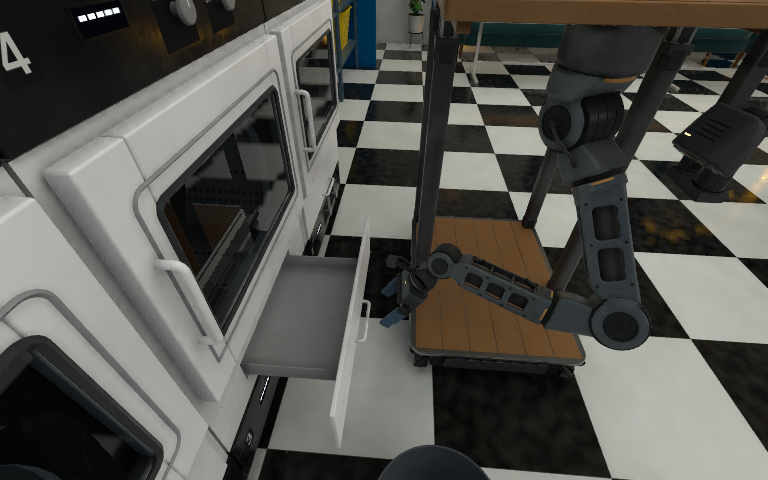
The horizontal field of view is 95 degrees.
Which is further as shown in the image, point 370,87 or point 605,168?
point 370,87

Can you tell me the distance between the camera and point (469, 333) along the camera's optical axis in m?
1.195

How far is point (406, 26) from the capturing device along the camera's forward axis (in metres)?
4.977

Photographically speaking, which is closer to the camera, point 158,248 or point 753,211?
point 158,248

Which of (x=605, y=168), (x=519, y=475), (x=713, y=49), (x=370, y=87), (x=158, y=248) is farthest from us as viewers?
(x=713, y=49)

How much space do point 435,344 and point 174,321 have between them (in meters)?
0.833

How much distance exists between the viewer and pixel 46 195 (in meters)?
0.358

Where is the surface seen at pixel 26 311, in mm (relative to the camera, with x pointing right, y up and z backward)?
(-319, -64, -313)

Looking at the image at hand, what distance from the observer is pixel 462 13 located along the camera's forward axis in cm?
52.8

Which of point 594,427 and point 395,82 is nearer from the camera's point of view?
point 594,427

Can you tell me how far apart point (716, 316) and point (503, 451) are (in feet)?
3.685

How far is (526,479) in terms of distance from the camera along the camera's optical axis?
993 millimetres

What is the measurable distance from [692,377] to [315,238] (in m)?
1.476

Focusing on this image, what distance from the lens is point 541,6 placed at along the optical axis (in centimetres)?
51.5

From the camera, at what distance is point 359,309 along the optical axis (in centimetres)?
103.4

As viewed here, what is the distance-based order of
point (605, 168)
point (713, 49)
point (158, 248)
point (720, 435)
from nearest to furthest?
point (158, 248) → point (605, 168) → point (720, 435) → point (713, 49)

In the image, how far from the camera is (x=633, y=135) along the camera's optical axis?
902 mm

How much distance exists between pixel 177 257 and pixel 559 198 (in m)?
2.082

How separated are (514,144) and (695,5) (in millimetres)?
2225

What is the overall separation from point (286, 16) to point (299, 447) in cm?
126.6

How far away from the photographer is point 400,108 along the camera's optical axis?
3.163m

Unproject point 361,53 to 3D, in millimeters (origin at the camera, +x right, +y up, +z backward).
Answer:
(-261, 2164, -4062)

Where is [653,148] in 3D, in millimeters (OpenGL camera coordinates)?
(2001, 680, -2600)
